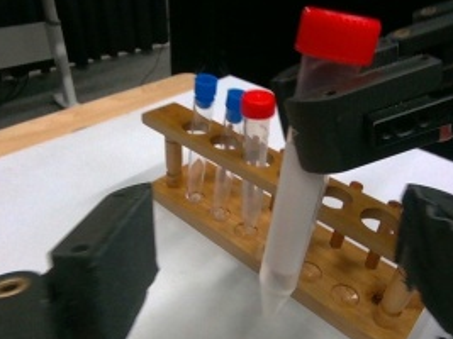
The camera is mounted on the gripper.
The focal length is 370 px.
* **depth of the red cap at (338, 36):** 9cm
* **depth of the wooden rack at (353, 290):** 26cm
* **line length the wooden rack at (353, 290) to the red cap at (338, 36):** 21cm
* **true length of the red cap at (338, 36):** 2cm
